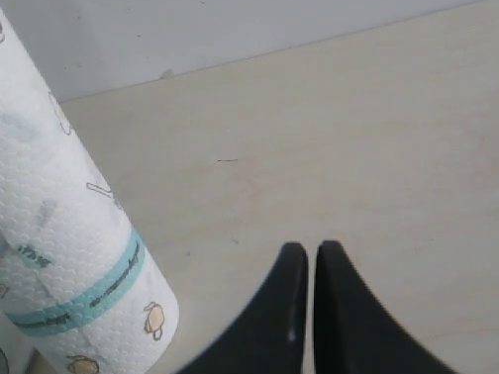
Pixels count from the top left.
Question: Looking at this wrist-camera photo, should the end effector go up or down to be pointed right at the paper towel roll?
Answer: down

Question: How far ahead of the fingertips, along the approach axis, is the paper towel roll? Answer in inches. Digits only.
Answer: 5.0

Question: Right or left: which way to slide the gripper toward the paper towel roll?
Answer: left

